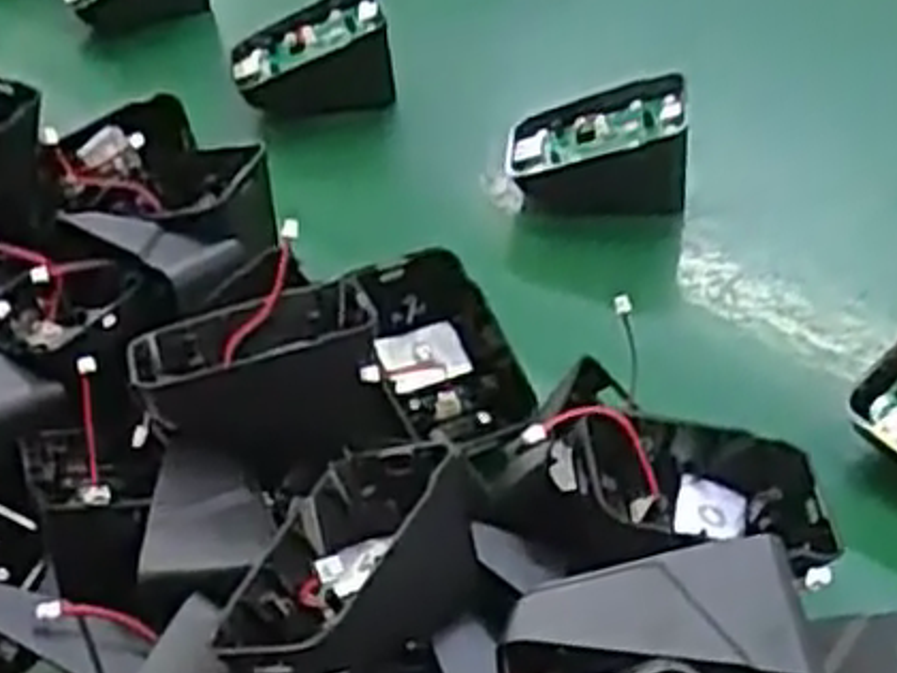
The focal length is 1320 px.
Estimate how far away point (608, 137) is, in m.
0.488
